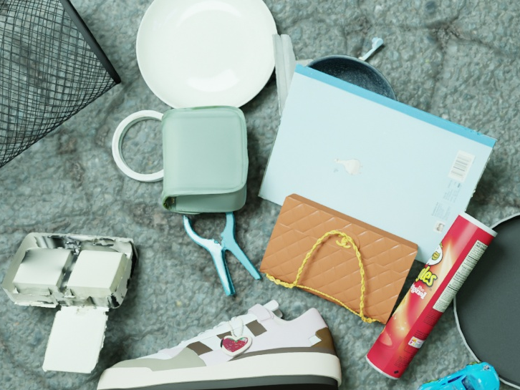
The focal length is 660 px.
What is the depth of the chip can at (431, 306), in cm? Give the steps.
Edge pixels: (478, 221), (378, 371)
Actual size parallel to the image plane ≈ 21.9 cm
Size in pixels = sqrt((478 - 378)^2 + (371 - 221)^2) = 180 px
Depth = focal length * actual size / size in pixels = 660 * 21.9 / 180 = 80.3 cm
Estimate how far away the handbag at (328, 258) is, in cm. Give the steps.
Edge pixels: (271, 234), (402, 288)
Actual size parallel to the image plane ≈ 17.6 cm
Size in pixels = sqrt((402 - 271)^2 + (288 - 234)^2) = 142 px
Depth = focal length * actual size / size in pixels = 660 * 17.6 / 142 = 81.8 cm
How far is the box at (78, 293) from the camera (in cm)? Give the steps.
Edge pixels: (69, 234), (69, 372)
Actual size parallel to the image plane ≈ 16.8 cm
Size in pixels = 372 - 234 = 138 px
Depth = focal length * actual size / size in pixels = 660 * 16.8 / 138 = 80.3 cm
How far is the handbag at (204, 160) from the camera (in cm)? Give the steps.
Edge pixels: (204, 107), (204, 213)
Actual size parallel to the image plane ≈ 13.2 cm
Size in pixels = 213 - 107 = 106 px
Depth = focal length * actual size / size in pixels = 660 * 13.2 / 106 = 82.2 cm
